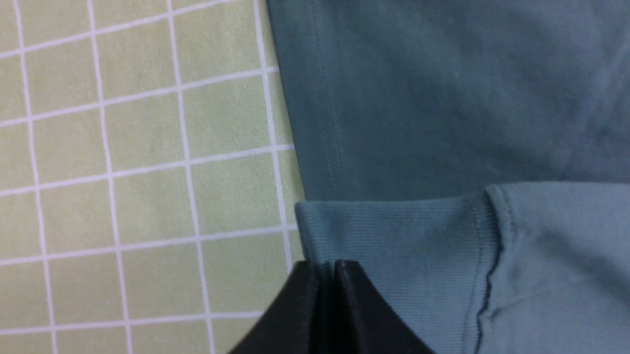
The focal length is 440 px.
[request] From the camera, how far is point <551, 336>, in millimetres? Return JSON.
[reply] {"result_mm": 181}
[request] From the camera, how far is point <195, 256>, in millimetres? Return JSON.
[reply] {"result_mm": 229}
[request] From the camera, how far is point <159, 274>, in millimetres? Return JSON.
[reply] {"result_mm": 233}
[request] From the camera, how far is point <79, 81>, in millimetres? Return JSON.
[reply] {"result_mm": 247}
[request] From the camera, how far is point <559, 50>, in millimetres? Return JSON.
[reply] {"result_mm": 181}
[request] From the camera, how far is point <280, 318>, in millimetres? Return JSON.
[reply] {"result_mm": 85}
